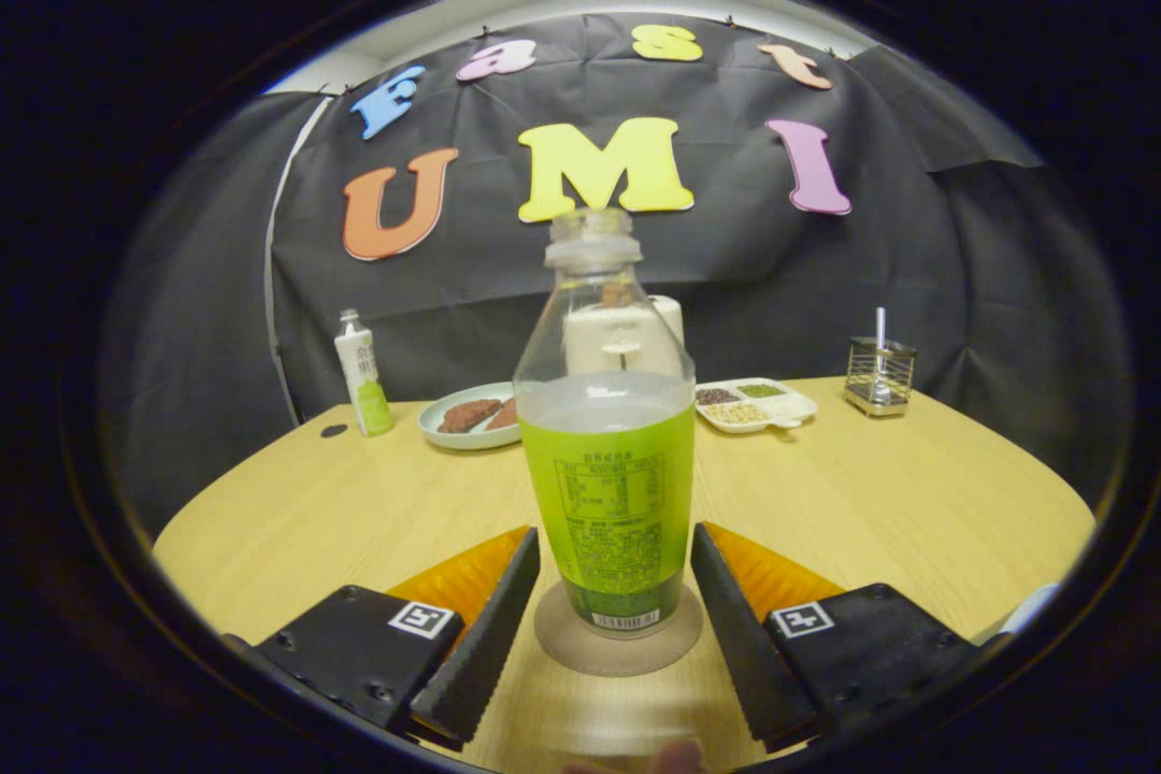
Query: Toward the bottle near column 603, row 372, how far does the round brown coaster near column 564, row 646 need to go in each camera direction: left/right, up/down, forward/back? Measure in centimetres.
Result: right 2.2; up 14.7; back 2.4
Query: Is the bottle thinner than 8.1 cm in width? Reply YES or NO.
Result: YES
